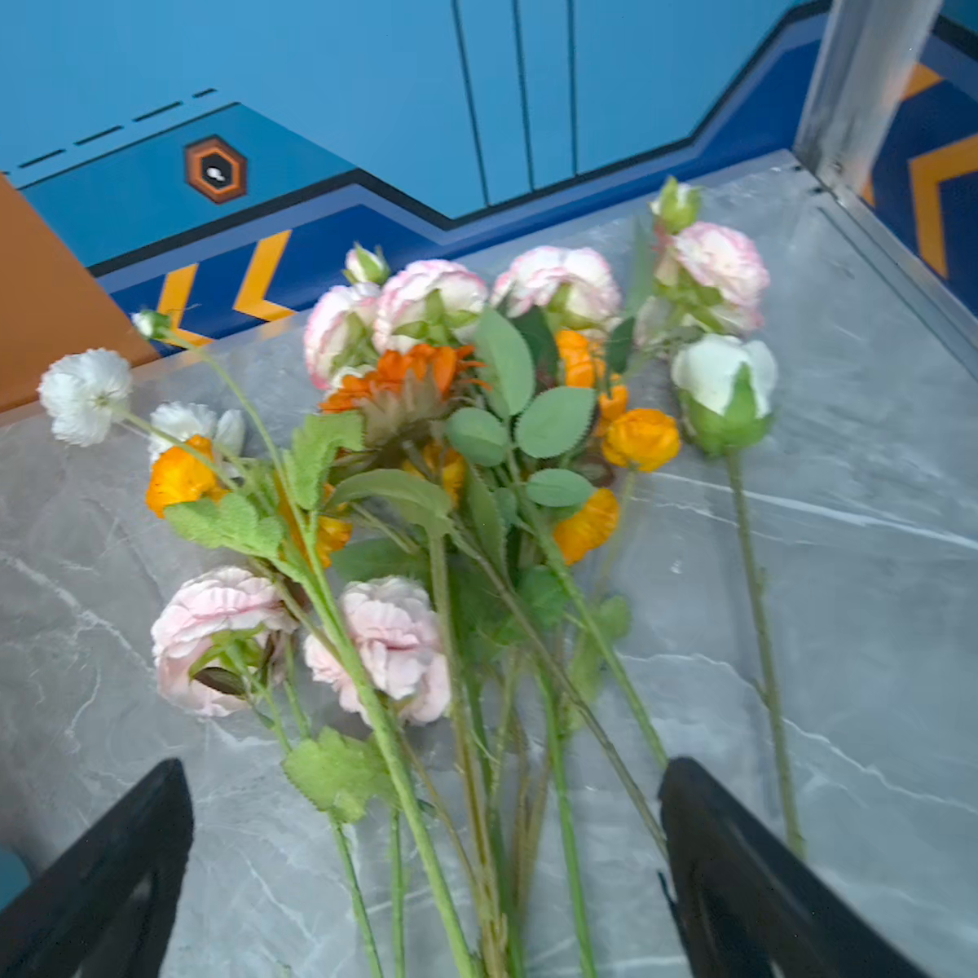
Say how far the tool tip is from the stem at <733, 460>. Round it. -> ~25 cm
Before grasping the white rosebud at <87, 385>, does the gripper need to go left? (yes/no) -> Yes
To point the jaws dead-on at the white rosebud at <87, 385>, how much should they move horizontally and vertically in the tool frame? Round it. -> 23 cm left / 3 cm down
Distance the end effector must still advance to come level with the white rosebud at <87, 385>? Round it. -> ~30 cm
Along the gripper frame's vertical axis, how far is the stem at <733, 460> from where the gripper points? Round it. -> 3 cm down
